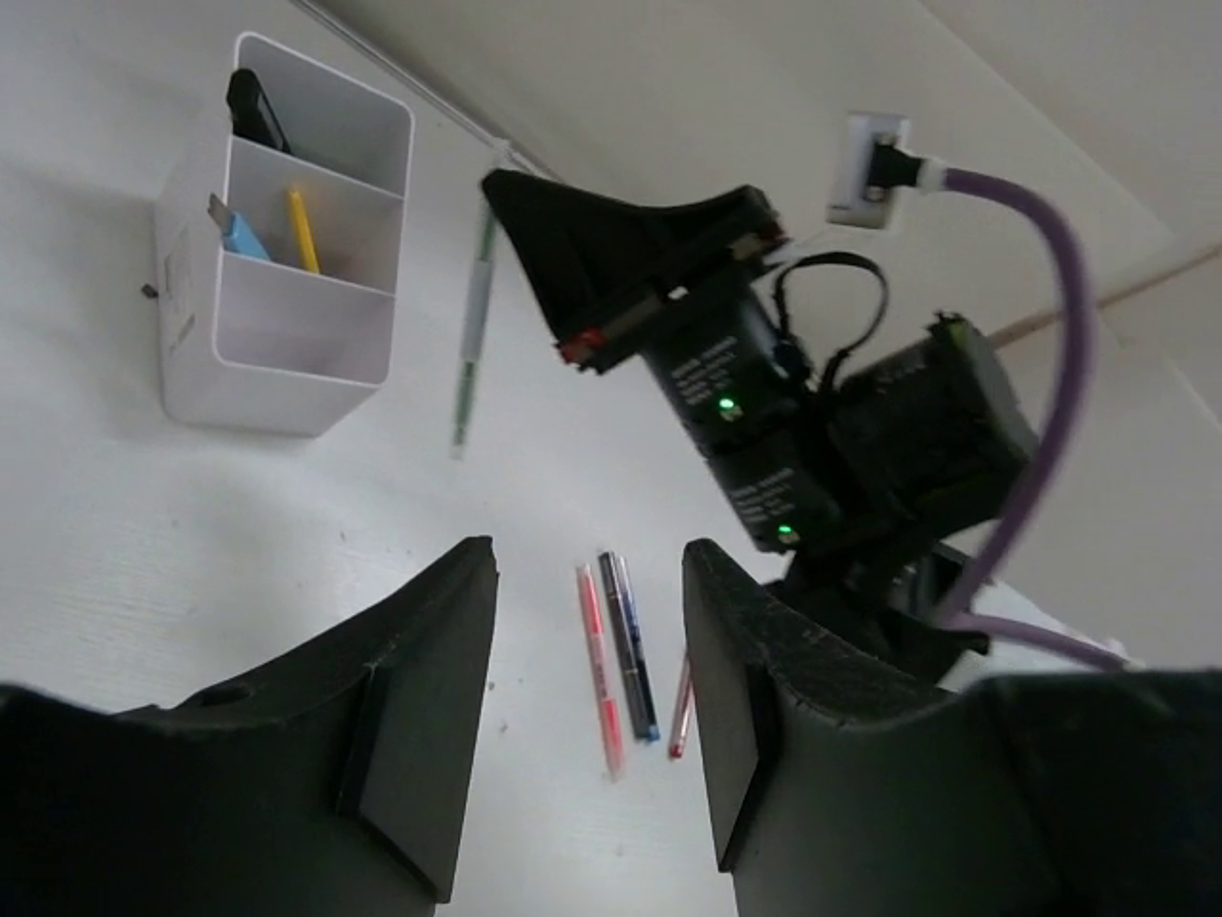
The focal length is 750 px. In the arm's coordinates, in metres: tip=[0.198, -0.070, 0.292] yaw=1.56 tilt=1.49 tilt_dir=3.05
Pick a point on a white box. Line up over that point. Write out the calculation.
White box: at (277, 348)
Going straight down, the gripper lands at: (148, 763)
Error right in the image ≈ -0.006 m (measured parallel to the ground, though from here the point appears right of the landing spot)
Error up in the image ≈ 0.218 m
Image right, in the arm's axes = (cos(yaw), sin(yaw)) = (cos(1.56), sin(1.56)) = (0.011, 1.000)
Image up, in the arm's axes = (-sin(yaw), cos(yaw)) = (-1.000, 0.011)
Move = error right × image right + error up × image up = -0.006 × (0.011, 1.000) + 0.218 × (-1.000, 0.011) = (-0.218, -0.004) m
New position = tip + move = (0.198, -0.070) + (-0.218, -0.004) = (-0.020, -0.074) m
Length of the move = √((-0.218)² + (-0.004)²) = 0.218 m
Lined up before the move (within 0.02 m)? 0.218 ≥ 0.02, so no
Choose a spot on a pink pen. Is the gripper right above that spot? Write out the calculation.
Pink pen: at (608, 715)
Going straight down, the gripper lands at: (148, 763)
Error right in the image ≈ 0.279 m
Error up in the image ≈ 0.068 m
Image right, in the arm's axes = (cos(yaw), sin(yaw)) = (cos(1.56), sin(1.56)) = (0.011, 1.000)
Image up, in the arm's axes = (-sin(yaw), cos(yaw)) = (-1.000, 0.011)
Move = error right × image right + error up × image up = 0.279 × (0.011, 1.000) + 0.068 × (-1.000, 0.011) = (-0.065, 0.280) m
New position = tip + move = (0.198, -0.070) + (-0.065, 0.280) = (0.133, 0.210) m
Length of the move = √((-0.065)² + 0.280²) = 0.287 m
Lined up (within 0.02 m)? 0.287 ≥ 0.02, so no
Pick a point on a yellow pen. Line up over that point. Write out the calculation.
Yellow pen: at (298, 218)
Going straight down, the gripper lands at: (148, 763)
Error right in the image ≈ -0.031 m (measured parallel to the ground, though from here the point appears right of the landing spot)
Error up in the image ≈ 0.251 m
Image right, in the arm's axes = (cos(yaw), sin(yaw)) = (cos(1.56), sin(1.56)) = (0.011, 1.000)
Image up, in the arm's axes = (-sin(yaw), cos(yaw)) = (-1.000, 0.011)
Move = error right × image right + error up × image up = -0.031 × (0.011, 1.000) + 0.251 × (-1.000, 0.011) = (-0.251, -0.028) m
New position = tip + move = (0.198, -0.070) + (-0.251, -0.028) = (-0.053, -0.098) m
Length of the move = √((-0.251)² + (-0.028)²) = 0.253 m
Lined up before the move (within 0.02 m)? 0.253 ≥ 0.02, so no
